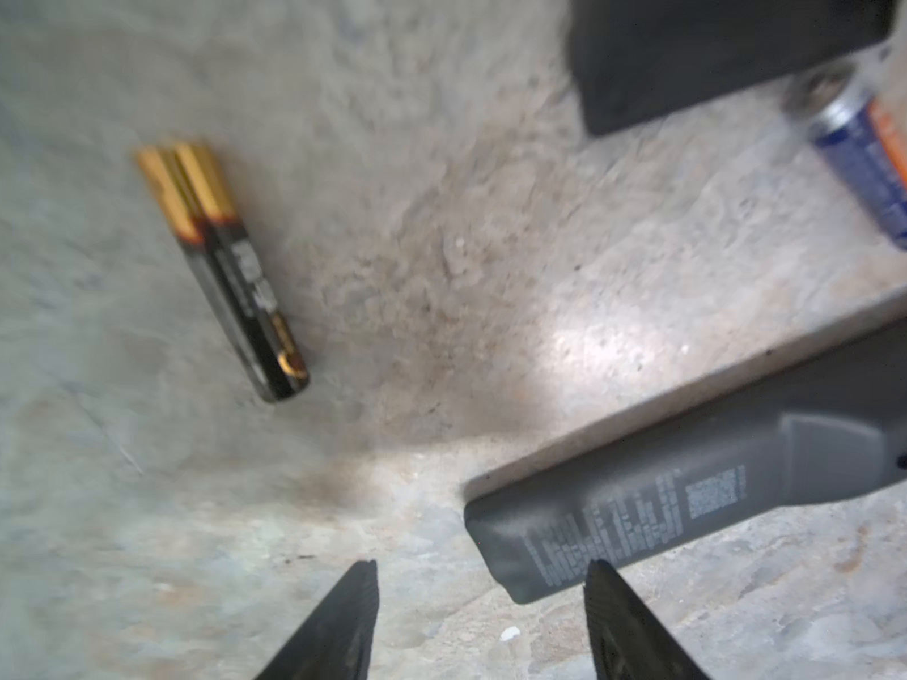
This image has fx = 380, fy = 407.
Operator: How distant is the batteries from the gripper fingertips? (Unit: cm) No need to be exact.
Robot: 8 centimetres
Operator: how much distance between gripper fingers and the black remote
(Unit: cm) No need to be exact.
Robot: 7 centimetres
